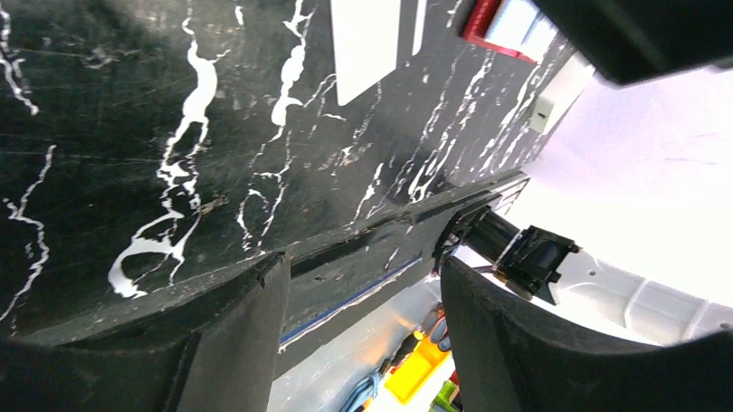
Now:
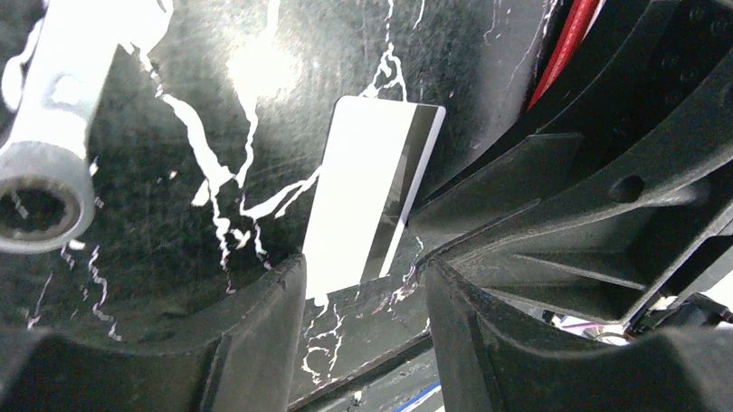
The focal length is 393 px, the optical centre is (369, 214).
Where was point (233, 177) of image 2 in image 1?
out of view
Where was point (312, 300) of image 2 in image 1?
[271, 109]
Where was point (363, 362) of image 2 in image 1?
[294, 239]
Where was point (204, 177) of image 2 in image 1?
out of view
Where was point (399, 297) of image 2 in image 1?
[345, 160]
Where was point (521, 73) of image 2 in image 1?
out of view
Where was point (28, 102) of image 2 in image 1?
out of view
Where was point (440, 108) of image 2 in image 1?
out of view
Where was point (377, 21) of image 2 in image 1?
out of view
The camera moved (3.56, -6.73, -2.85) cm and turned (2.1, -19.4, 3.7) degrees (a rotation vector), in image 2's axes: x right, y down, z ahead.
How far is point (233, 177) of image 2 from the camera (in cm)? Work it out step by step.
In image 1: out of view, so can't triangulate
Depth ≈ 11.4 cm
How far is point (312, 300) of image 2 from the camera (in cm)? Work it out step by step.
In image 1: (271, 109)
Lens distortion: small
With the camera's turn undone = (271, 109) rotated by (-2.1, 19.4, -3.7) degrees = (400, 129)
Disparity in y = 129 - 300 = -171 px
Pixels from centre = 129 - 214 = -85 px
Depth = (focal length * move down - pixels from centre * move ahead) / disparity = (393 * (-6.73) - (-85) * (-2.85)) / (-171) = (-2644.89 - 242.25) / (-171) = -2887.14 / (-171) = 16.9 cm
